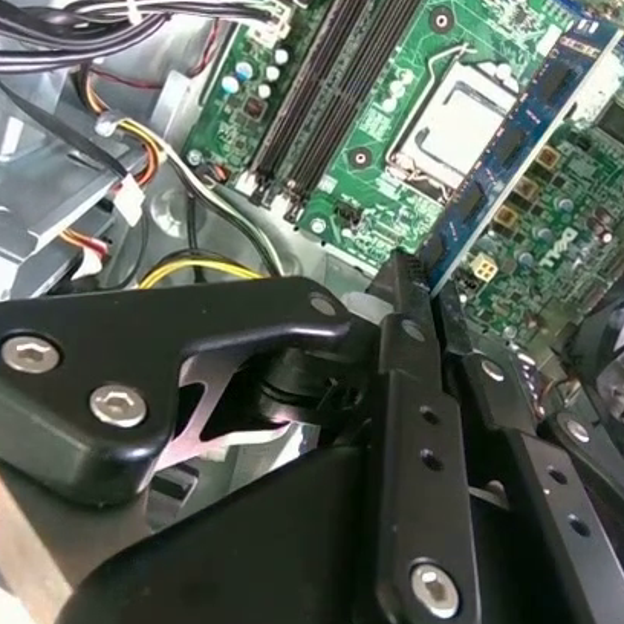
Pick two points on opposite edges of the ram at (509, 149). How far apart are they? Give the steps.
Physical size ≈ 7.3 cm
Endpoints: (426, 267), (601, 22)
Size in the image = sqrt((601 - 426)^2 + (267 - 22)^2) = 301 px
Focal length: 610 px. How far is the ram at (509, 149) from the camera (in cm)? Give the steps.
Distance from the camera = focal length * physical size / size in the image = 610 * 7.3 / 301 = 14.8 cm
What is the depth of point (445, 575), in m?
0.068
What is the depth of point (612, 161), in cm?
31.6
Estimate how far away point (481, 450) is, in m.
0.107
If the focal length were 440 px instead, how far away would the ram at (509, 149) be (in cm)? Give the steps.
Distance from the camera = focal length * physical size / size in the image = 440 * 7.3 / 301 = 10.7 cm
